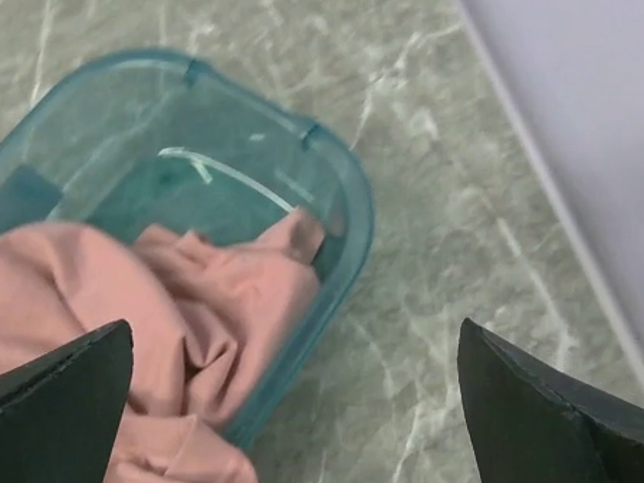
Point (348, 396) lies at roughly 37.7 centimeters from the camera.
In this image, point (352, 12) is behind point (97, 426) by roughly 37.1 centimeters.
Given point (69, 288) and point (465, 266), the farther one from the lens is point (465, 266).
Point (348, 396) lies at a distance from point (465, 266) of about 12.3 centimeters.
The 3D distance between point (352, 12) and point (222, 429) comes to 36.4 centimeters.
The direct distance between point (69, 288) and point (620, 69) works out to 36.3 centimeters.
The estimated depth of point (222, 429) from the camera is 30.2 centimeters.
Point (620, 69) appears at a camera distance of 34.5 centimeters.
